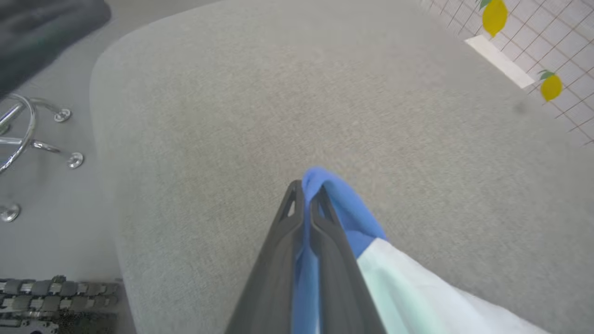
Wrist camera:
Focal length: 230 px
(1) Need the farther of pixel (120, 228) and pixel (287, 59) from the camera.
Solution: Pixel (287, 59)
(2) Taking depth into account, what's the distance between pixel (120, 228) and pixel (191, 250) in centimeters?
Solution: 7.9 cm
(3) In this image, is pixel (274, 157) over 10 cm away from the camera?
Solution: Yep
